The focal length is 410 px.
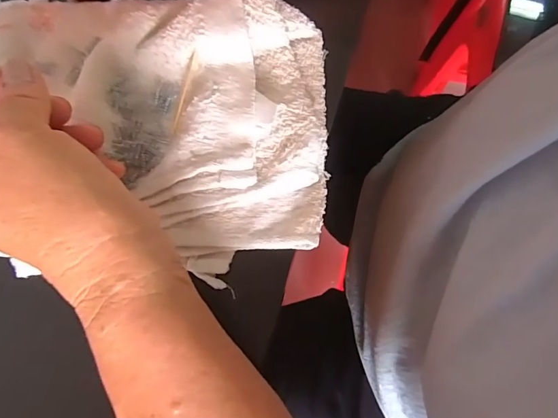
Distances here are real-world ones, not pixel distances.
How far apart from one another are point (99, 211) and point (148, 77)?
0.413ft

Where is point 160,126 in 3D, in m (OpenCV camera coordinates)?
(-0.072, -0.051, 0.256)

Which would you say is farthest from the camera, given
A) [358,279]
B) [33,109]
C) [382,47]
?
[382,47]

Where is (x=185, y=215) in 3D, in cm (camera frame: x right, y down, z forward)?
(-5.3, 0.3, 23.9)

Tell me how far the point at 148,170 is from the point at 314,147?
0.325 ft

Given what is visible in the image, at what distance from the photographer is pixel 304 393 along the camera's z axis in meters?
0.427

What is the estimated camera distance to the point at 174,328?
0.566 feet

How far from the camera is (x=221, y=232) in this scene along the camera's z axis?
0.788 ft

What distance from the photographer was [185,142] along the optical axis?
242 millimetres

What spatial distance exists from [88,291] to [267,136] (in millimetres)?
130

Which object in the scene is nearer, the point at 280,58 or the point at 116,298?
the point at 116,298

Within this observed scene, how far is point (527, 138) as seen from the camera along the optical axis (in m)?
0.187

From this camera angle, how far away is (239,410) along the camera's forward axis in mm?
175

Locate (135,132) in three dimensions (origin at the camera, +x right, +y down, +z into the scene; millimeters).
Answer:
(-87, -47, 255)

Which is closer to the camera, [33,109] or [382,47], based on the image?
[33,109]

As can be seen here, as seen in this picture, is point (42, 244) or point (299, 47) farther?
point (299, 47)

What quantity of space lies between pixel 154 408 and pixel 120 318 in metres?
0.039

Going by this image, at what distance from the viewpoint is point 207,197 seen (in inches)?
9.40

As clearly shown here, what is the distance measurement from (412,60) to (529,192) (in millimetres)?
1119

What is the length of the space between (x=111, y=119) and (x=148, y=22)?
0.228 ft

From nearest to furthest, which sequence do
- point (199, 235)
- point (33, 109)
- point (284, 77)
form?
point (33, 109), point (199, 235), point (284, 77)

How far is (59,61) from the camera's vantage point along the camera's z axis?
270 mm

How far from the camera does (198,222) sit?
9.42 inches
